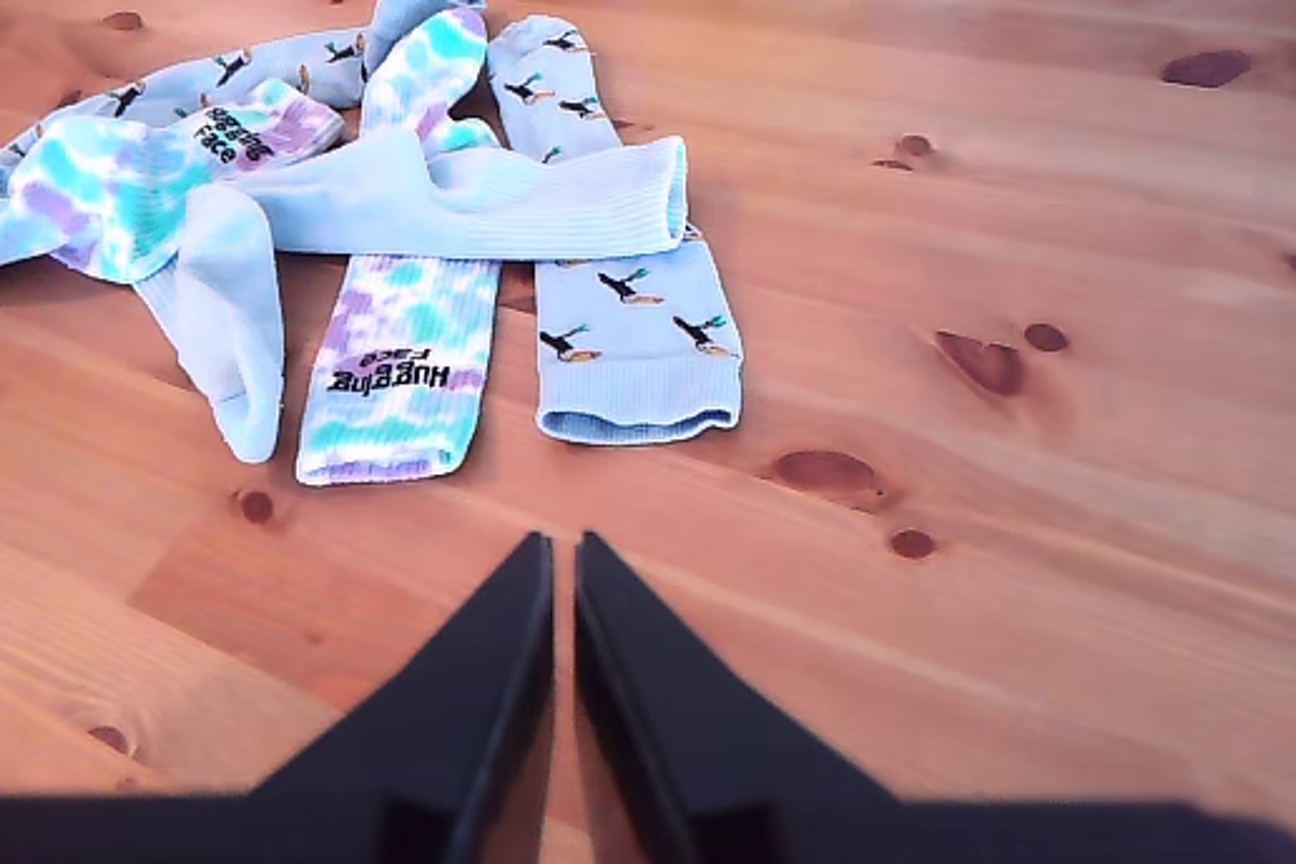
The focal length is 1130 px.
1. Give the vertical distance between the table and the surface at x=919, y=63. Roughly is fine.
approx. 0 centimetres
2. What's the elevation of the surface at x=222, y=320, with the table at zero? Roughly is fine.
approx. 3 centimetres
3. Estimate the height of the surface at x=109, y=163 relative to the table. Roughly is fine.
approx. 5 centimetres
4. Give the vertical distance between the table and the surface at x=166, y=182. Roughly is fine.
approx. 3 centimetres
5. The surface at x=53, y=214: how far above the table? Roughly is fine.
approx. 4 centimetres
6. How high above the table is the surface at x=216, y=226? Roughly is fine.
approx. 4 centimetres
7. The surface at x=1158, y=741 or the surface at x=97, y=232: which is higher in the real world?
the surface at x=97, y=232
